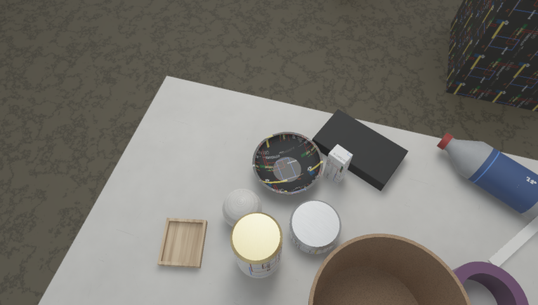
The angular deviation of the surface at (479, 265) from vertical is 90 deg.
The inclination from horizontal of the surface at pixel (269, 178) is 36 deg.
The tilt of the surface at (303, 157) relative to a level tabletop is 34 deg.
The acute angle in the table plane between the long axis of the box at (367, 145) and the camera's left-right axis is 39 deg.
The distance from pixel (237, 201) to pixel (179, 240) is 13 centimetres.
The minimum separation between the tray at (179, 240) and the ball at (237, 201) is 3 centimetres.
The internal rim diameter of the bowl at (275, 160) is 12 centimetres.
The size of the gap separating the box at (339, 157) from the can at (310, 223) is 5 centimetres.
